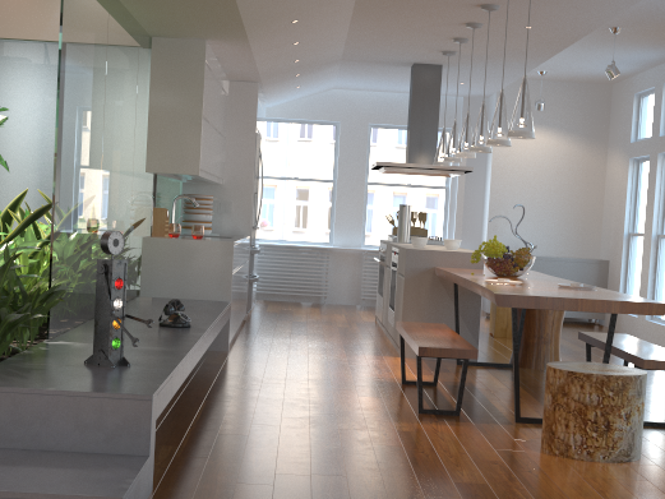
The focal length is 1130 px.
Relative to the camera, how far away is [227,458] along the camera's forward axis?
15.5 feet

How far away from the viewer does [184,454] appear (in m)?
4.75

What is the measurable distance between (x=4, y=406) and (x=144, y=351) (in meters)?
1.24

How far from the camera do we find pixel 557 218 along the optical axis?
1295cm

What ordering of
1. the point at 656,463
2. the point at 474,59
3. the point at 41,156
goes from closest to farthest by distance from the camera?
the point at 656,463 < the point at 41,156 < the point at 474,59

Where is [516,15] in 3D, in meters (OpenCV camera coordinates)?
(1.30, -1.65, 8.06)

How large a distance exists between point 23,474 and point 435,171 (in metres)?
7.33

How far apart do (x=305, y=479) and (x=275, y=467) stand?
213mm

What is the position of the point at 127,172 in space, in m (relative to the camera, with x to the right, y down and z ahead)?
(-1.36, -0.51, 7.49)

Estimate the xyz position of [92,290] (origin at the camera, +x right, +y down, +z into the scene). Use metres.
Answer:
(-1.38, 0.23, 6.46)

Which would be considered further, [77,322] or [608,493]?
[77,322]

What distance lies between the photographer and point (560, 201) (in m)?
12.9

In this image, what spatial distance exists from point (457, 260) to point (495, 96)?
4775mm

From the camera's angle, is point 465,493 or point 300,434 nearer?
point 465,493

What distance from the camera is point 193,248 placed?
8.31m

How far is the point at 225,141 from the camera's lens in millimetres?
10677

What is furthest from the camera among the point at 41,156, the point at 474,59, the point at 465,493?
the point at 474,59

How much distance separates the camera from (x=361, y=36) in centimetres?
934

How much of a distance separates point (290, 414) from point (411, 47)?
4.79 metres

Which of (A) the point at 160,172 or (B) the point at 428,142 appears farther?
(B) the point at 428,142

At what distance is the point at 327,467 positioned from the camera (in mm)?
4675

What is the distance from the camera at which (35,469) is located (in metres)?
3.71

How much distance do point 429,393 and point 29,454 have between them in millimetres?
3388
